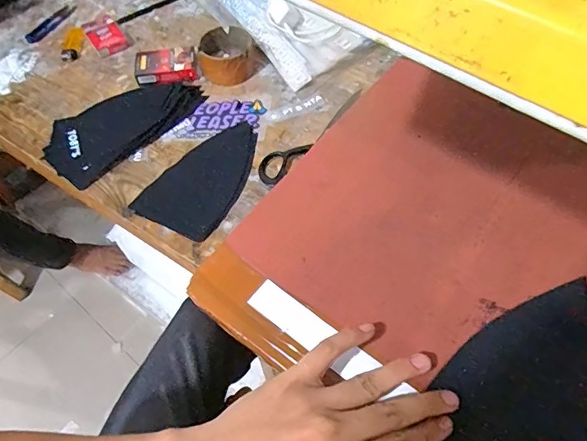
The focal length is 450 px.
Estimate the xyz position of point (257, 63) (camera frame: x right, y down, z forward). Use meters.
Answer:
(-0.056, -0.245, 0.699)

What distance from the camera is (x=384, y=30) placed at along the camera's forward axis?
0.135 m

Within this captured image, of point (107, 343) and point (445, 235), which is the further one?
point (107, 343)

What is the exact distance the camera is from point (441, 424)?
0.287 metres

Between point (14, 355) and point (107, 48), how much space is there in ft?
3.304

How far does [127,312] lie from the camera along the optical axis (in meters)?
1.303

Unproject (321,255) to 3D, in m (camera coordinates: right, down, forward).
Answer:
(0.023, 0.029, 0.371)

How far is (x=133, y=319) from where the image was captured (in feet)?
4.259

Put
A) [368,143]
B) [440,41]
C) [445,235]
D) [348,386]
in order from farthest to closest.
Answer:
[368,143] > [445,235] > [348,386] > [440,41]

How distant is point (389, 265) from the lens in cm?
36.8

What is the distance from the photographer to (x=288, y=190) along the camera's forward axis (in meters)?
0.394

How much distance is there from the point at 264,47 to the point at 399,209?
432 millimetres

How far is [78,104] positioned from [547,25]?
0.705 metres

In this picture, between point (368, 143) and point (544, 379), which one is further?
point (368, 143)

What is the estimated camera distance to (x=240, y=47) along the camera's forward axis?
69.3 cm

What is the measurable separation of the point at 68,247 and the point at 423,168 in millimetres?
1148

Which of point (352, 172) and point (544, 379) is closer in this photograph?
point (544, 379)

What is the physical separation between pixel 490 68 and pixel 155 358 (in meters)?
0.605

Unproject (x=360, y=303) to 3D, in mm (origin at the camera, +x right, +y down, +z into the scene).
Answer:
(52, 65, 350)

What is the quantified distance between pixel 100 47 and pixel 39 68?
0.340ft

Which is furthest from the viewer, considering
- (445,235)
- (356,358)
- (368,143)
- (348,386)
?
(368,143)

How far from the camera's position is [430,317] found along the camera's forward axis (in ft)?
1.120

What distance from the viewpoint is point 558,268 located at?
353 millimetres
